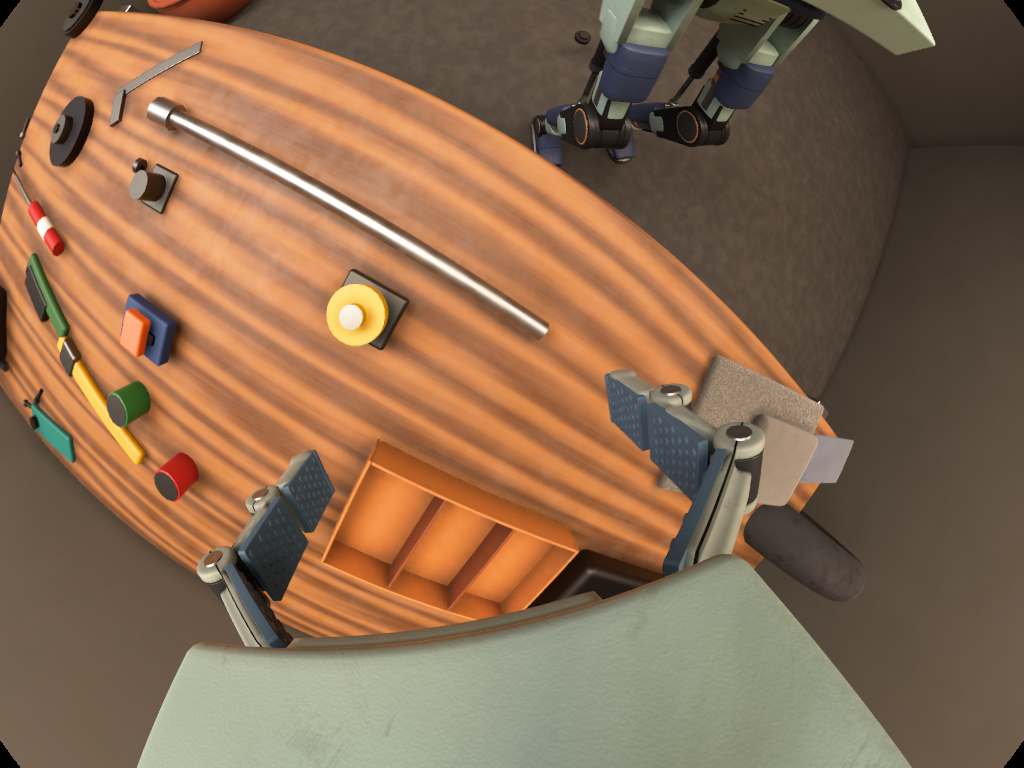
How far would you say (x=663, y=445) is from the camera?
0.122 metres

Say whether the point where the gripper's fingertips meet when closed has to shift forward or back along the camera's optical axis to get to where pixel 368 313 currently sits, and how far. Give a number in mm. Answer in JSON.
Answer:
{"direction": "forward", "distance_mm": 146}

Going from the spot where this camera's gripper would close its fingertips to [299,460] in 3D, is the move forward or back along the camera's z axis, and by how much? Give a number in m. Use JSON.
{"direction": "back", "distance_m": 0.019}

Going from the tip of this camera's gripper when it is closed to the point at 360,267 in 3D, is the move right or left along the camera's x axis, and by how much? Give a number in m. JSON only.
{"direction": "left", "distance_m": 0.135}

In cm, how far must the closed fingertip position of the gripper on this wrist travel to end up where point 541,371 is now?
26.0

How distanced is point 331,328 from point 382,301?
0.054 m

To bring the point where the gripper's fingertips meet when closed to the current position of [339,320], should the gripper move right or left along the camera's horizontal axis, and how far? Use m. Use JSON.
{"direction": "left", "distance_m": 0.133}

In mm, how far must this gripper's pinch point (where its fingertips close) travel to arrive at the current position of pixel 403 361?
250

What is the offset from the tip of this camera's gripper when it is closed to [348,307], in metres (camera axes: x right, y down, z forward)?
(-0.117, -0.089, 0.129)

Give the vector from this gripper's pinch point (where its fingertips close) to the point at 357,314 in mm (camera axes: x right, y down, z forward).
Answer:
(-109, -83, 132)

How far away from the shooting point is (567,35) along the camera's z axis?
891mm

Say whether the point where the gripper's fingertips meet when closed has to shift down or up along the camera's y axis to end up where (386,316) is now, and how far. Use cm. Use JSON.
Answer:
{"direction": "up", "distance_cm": 8.5}

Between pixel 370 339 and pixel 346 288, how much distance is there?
51 mm

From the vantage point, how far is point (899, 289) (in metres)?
1.159

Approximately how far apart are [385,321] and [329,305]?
5.5cm

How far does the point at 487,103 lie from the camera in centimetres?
95.4

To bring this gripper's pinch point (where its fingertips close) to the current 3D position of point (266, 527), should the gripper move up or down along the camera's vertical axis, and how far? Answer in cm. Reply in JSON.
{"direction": "down", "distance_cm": 2.6}

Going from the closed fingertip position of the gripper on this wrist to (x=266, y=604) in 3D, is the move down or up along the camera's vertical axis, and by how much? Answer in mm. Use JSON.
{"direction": "down", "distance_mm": 45}

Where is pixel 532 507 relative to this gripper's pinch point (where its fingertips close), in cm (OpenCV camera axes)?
(5.0, 13.7, 30.6)

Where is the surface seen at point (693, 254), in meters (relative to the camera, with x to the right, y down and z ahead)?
(0.652, -0.465, 1.188)
